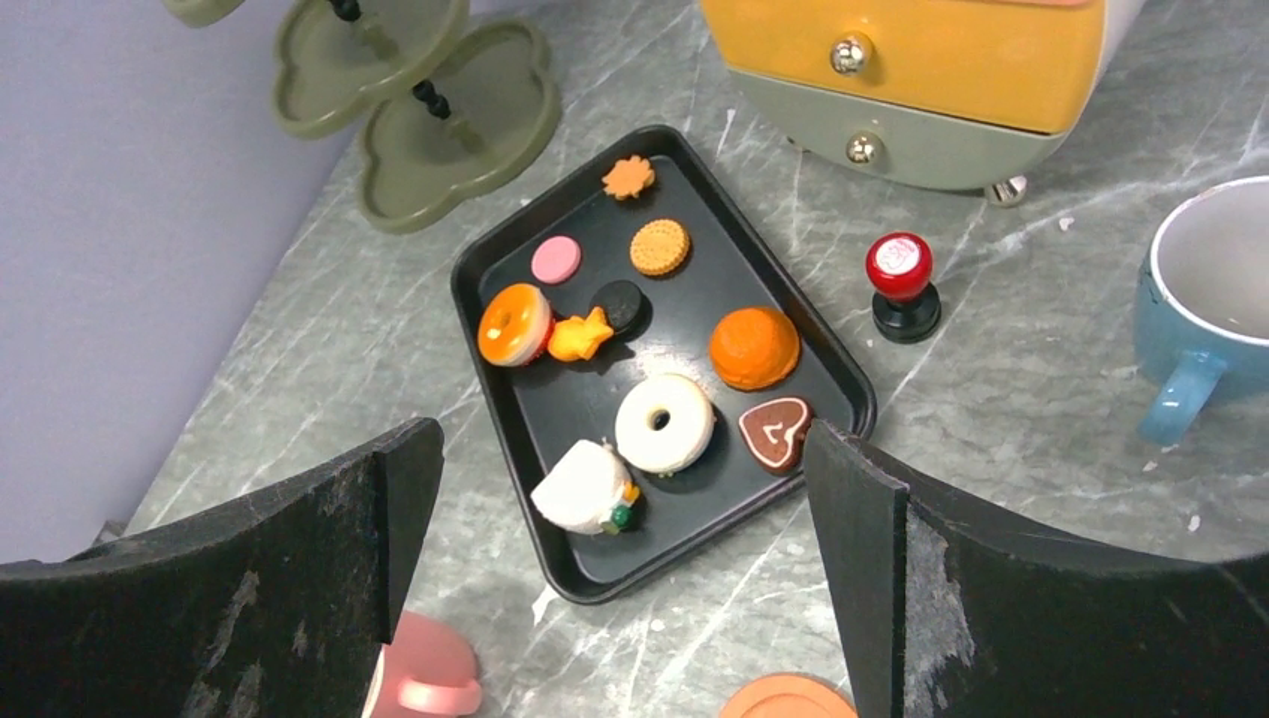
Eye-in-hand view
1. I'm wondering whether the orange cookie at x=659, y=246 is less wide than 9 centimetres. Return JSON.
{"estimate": true}
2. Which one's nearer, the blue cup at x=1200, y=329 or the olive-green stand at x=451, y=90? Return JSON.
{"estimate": "blue cup"}
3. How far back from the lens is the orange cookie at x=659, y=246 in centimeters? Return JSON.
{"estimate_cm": 51.5}
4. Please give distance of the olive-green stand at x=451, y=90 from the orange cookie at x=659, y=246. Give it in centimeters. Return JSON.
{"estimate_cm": 38.1}
